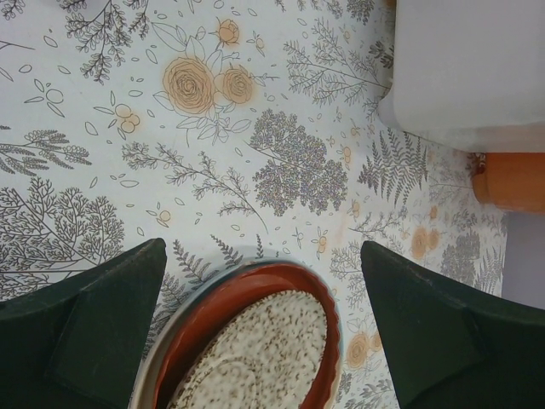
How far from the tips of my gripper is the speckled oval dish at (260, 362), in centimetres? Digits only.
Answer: 15
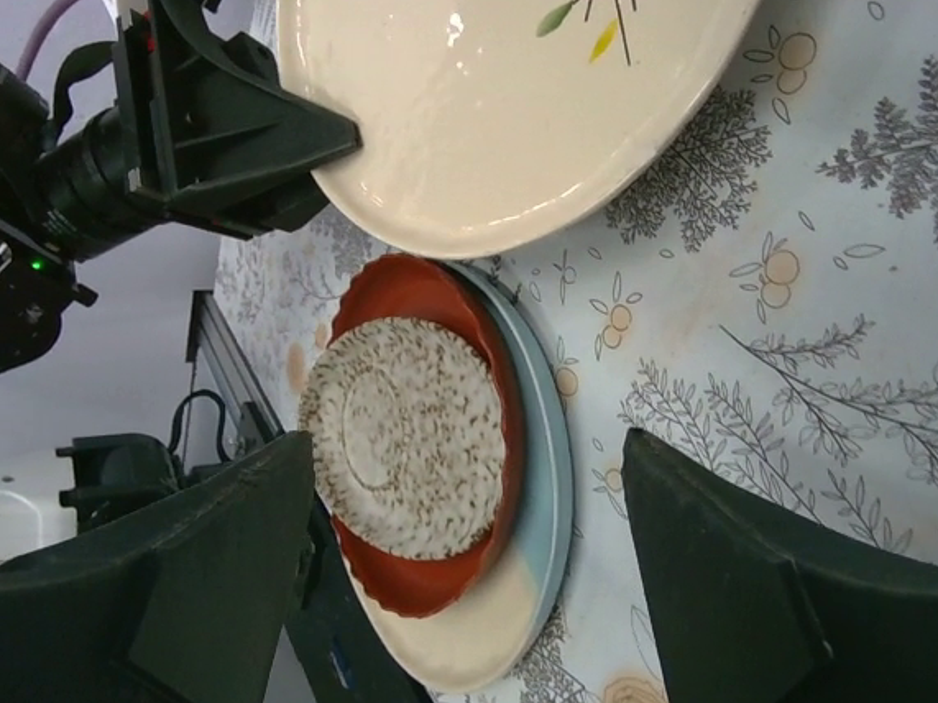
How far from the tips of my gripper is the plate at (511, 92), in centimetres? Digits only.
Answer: 13
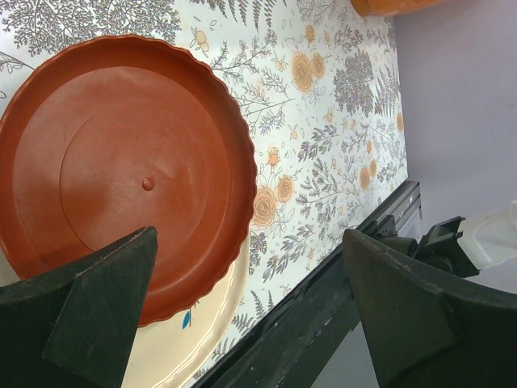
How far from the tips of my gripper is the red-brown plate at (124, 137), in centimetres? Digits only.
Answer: 11
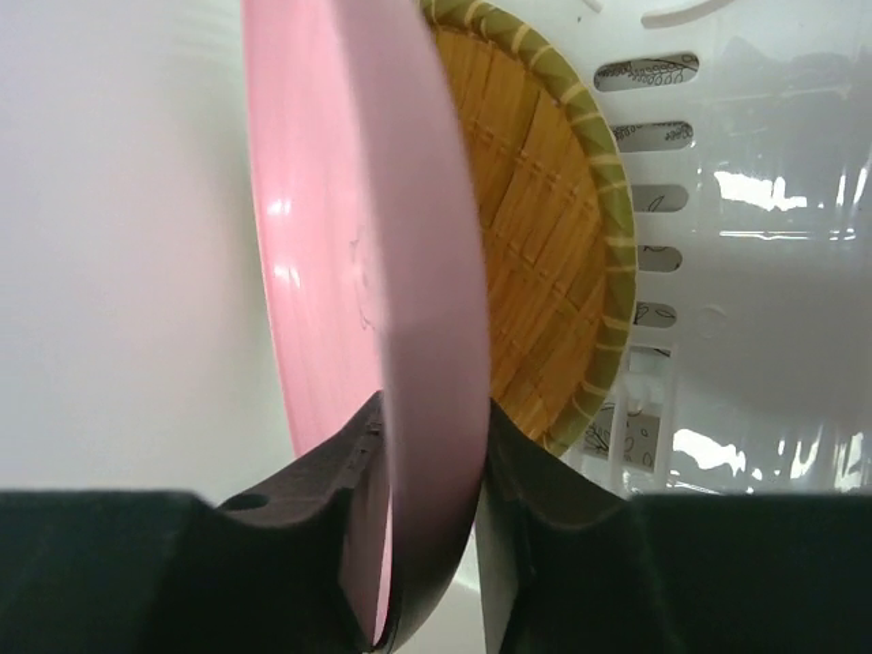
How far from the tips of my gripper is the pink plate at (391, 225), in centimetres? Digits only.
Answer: 9
